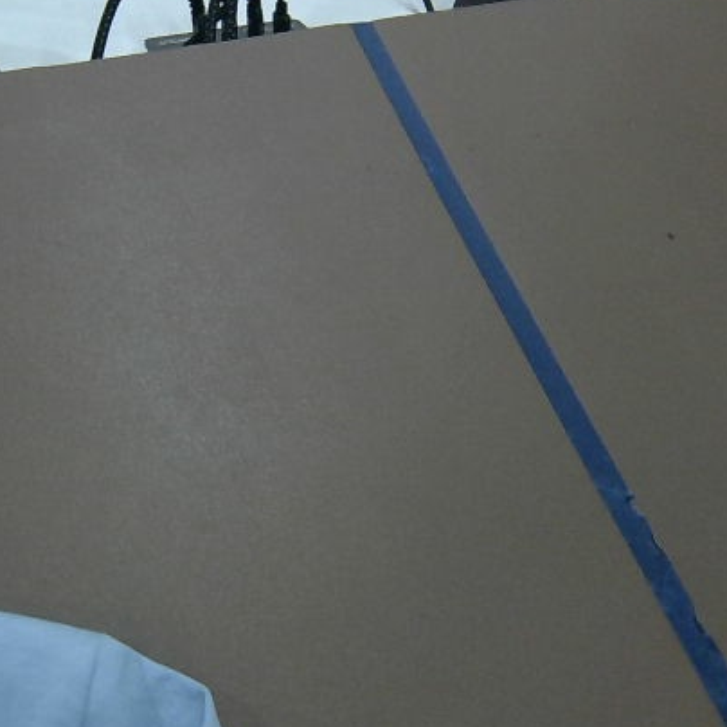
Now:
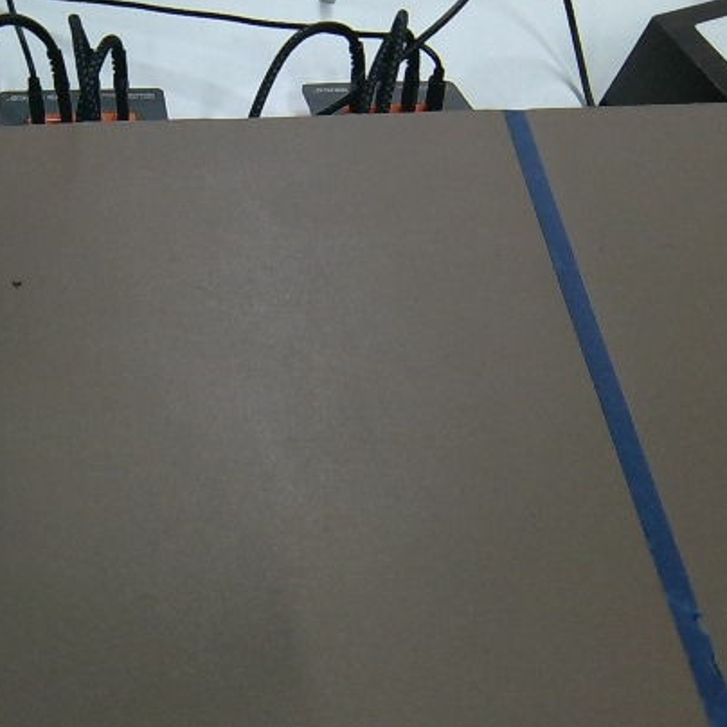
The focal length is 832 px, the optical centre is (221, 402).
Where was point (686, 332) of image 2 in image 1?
[569, 218]
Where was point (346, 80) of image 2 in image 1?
[188, 29]
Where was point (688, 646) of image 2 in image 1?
[626, 531]
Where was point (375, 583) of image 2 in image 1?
[295, 524]
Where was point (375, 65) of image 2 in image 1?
[213, 3]
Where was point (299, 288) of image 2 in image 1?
[166, 229]
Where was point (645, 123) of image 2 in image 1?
[493, 21]
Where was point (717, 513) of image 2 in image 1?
[630, 393]
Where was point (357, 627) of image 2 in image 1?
[283, 573]
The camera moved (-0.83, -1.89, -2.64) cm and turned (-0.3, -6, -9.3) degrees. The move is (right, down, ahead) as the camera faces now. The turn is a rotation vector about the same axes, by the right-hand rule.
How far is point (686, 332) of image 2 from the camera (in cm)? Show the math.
In image 1: (569, 218)
Lens distortion: small
With the camera's turn undone = (569, 218) rotated by (0.3, 6, 9.3) degrees = (704, 273)
Parallax in y = 273 - 332 = -59 px
Pixels from centre = 273 - 402 = -129 px
Depth = (focal length * move down - pixels from centre * move ahead) / parallax = (832 * (-1.89) - (-129) * (-2.64)) / (-59) = (-1572.48 - 340.56) / (-59) = -1913.04 / (-59) = 32.4 cm
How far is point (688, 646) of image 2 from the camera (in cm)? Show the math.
In image 1: (626, 531)
Lens distortion: small
With the camera's turn undone = (626, 531) rotated by (0.3, 6, 9.3) degrees = (711, 609)
Parallax in y = 609 - 646 = -37 px
Pixels from centre = 609 - 402 = 207 px
Depth = (focal length * move down - pixels from centre * move ahead) / parallax = (832 * (-1.89) - 207 * (-2.64)) / (-37) = (-1572.48 - (-546.48)) / (-37) = -1026 / (-37) = 27.7 cm
